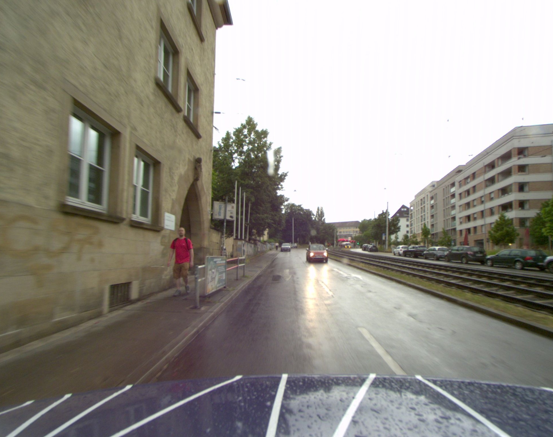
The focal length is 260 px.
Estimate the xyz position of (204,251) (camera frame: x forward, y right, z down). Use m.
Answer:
(10.82, -2.97, 1.40)

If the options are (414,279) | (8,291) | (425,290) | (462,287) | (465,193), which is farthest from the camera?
(465,193)

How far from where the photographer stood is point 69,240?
425 centimetres

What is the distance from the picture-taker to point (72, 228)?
4.31m

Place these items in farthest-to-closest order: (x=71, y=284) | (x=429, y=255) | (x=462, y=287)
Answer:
(x=429, y=255)
(x=462, y=287)
(x=71, y=284)

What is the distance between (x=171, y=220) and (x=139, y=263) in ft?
6.65

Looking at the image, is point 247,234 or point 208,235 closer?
point 208,235

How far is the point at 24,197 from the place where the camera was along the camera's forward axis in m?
3.60

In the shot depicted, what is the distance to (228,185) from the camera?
1016 inches

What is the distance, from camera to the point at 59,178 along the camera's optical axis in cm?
413

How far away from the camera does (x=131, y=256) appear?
19.1 feet

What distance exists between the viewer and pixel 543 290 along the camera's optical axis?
28.7ft

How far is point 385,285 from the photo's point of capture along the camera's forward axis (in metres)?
9.63

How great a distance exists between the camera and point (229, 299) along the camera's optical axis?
23.7ft

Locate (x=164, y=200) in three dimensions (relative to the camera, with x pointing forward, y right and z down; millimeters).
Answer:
(7482, -3108, -475)

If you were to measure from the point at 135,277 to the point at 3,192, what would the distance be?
10.1 ft

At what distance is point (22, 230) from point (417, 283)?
10.8 m

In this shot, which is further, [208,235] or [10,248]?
[208,235]

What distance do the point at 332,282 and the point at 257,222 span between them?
57.2 ft

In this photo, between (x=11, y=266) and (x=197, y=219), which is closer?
(x=11, y=266)

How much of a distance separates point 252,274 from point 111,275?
30.2 feet

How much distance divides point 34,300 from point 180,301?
3.30 m

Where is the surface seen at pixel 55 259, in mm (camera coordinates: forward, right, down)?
(3973, -3301, 627)
